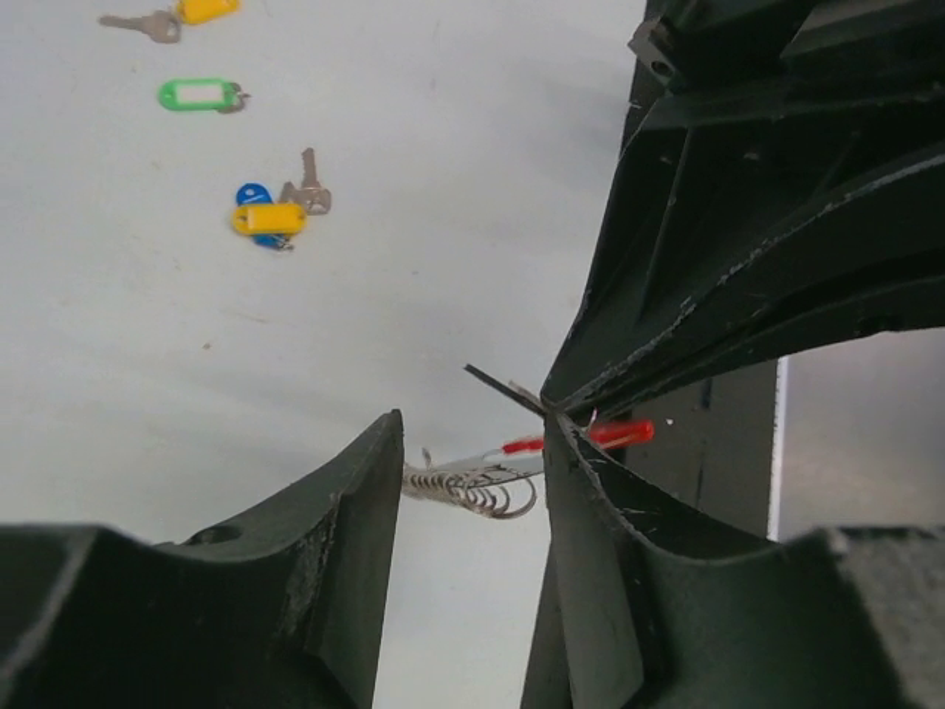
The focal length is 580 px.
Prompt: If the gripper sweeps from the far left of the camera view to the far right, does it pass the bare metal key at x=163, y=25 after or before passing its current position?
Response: before

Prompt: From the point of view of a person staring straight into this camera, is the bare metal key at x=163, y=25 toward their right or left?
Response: right

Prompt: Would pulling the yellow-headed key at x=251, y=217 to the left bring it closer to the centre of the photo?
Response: no

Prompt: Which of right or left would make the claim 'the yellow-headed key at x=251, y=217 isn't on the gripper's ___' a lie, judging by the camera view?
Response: left

